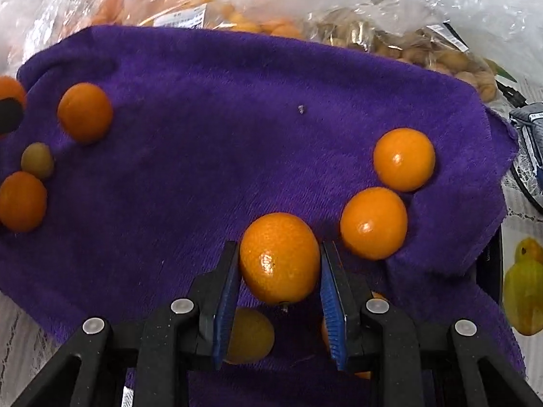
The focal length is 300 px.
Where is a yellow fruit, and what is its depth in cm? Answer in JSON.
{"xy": [280, 247], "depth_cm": 10.3}
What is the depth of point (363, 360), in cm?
6.3
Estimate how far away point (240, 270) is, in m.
0.107
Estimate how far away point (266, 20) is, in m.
0.211
